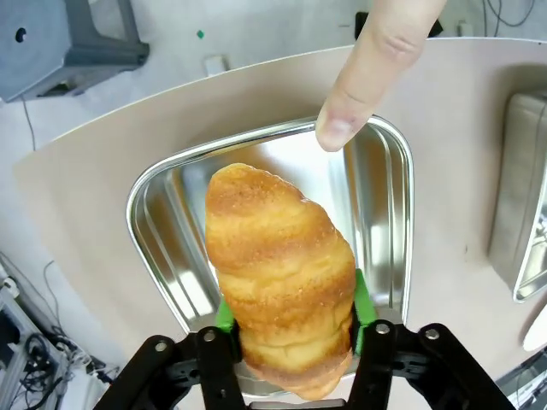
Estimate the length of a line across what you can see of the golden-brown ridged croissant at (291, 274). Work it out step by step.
Physical size ≈ 5.2 cm
Edge pixels: (224, 299), (352, 253)
Apparent size = √((352 - 224)² + (299 - 253)²) = 136 px
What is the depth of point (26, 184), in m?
0.161
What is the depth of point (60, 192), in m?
0.168
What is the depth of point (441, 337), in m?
0.091
